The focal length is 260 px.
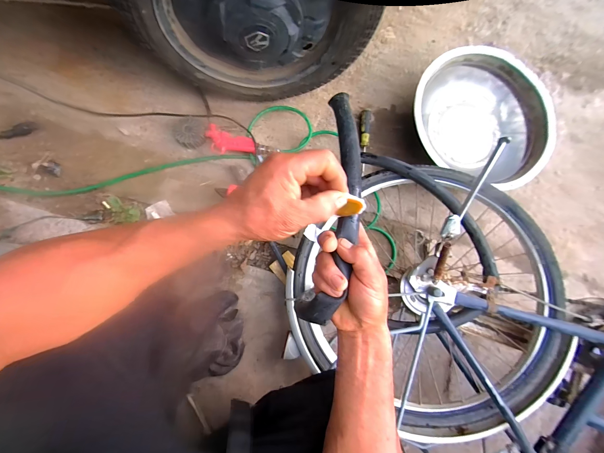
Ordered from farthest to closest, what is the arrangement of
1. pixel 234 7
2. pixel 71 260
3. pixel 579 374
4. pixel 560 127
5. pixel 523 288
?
pixel 560 127 > pixel 523 288 > pixel 579 374 > pixel 234 7 > pixel 71 260

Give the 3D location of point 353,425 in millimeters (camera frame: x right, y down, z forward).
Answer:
(58, 225, 290)

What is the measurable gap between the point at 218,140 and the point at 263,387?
59.1 cm

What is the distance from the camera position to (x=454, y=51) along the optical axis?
0.673 m

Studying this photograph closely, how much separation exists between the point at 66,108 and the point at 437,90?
960mm

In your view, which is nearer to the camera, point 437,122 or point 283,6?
point 283,6

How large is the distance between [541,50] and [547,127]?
0.369 meters

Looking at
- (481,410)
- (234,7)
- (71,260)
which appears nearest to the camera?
(71,260)

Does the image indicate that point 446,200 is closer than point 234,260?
Yes

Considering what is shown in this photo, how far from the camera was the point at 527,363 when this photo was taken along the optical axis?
1.716 feet

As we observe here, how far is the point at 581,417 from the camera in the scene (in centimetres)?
51.2

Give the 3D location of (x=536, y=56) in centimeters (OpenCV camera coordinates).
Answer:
(75.1, -54.6, 82.0)

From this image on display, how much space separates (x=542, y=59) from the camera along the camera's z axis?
826 mm

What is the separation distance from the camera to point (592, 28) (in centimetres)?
88.0

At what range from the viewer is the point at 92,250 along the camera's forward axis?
0.730ft

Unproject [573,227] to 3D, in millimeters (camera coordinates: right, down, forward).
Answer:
(790, 4, 746)

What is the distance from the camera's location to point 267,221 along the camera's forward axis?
0.769ft

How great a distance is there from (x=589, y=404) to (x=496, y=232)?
1.328ft

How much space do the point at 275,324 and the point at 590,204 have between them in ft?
3.213

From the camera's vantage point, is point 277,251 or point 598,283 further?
point 598,283

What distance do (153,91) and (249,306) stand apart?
60.2 cm

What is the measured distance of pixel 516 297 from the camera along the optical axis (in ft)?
2.351

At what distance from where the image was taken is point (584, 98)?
850 mm
